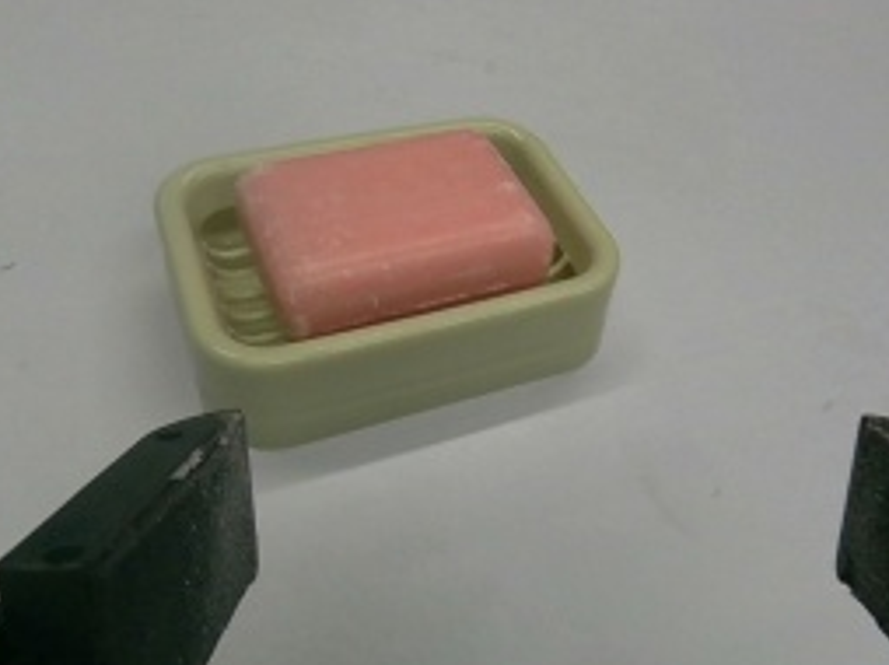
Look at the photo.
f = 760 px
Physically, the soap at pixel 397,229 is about 7.4cm in length.
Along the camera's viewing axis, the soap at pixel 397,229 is 19.7cm out.
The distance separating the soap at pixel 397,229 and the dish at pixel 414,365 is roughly 3.6cm.
